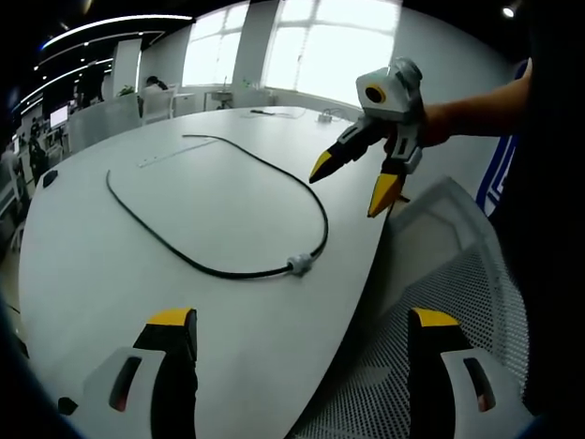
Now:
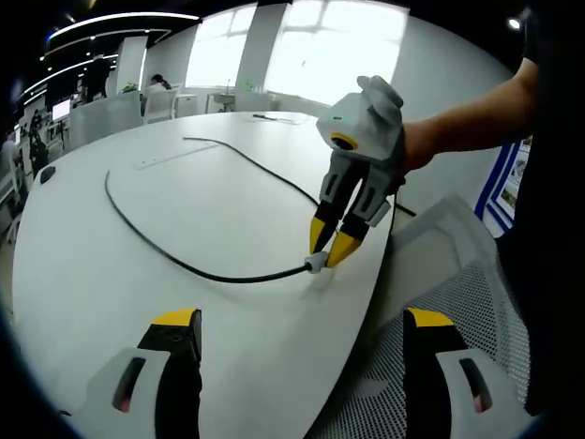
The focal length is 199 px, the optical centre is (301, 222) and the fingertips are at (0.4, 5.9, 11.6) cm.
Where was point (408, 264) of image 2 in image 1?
[406, 247]
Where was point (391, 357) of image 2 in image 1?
[392, 344]
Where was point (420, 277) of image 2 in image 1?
[418, 261]
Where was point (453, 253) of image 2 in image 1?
[453, 237]
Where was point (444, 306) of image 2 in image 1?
[443, 291]
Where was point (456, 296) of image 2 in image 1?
[454, 281]
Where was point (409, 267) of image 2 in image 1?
[407, 252]
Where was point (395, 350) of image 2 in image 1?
[396, 337]
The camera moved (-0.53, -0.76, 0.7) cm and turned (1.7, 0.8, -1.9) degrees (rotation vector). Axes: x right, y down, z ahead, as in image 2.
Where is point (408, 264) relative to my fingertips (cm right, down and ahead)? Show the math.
Same point in image 1: (406, 247)
Lens distortion: too large to triangulate
Depth by eye ≈ 30.5 cm
Right of the camera ≈ 18.6 cm
Down from the camera ≈ 7.2 cm
From the fingertips = (right, down, depth) - fingertips = (18.6, 7.2, 30.5) - (0.4, 5.9, 11.6) = (18.2, 1.3, 18.9) cm
Would closing now pinch that exact spot? no
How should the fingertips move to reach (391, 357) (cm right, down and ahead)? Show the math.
Same point in image 1: (392, 344)
Lens distortion: too large to triangulate
Depth by eye ≈ 16.7 cm
Right of the camera ≈ 10.0 cm
Down from the camera ≈ 15.1 cm
From the fingertips = (right, down, depth) - fingertips = (10.0, 15.1, 16.7) - (0.4, 5.9, 11.6) = (9.6, 9.2, 5.1) cm
Would closing now pinch that exact spot? no
